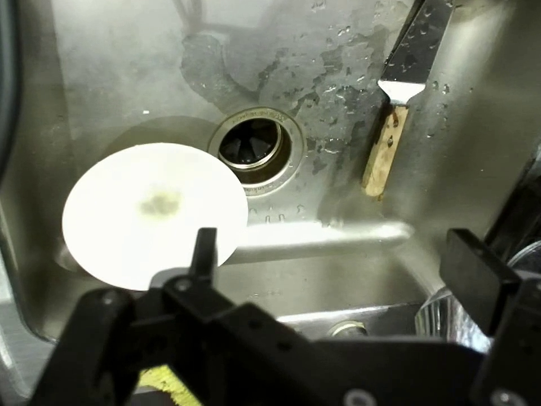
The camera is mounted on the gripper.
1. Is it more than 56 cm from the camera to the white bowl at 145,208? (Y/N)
N
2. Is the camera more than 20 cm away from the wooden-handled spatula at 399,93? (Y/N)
Y
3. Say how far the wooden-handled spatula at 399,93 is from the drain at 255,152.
17.9 cm
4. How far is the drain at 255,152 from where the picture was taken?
50.5 cm
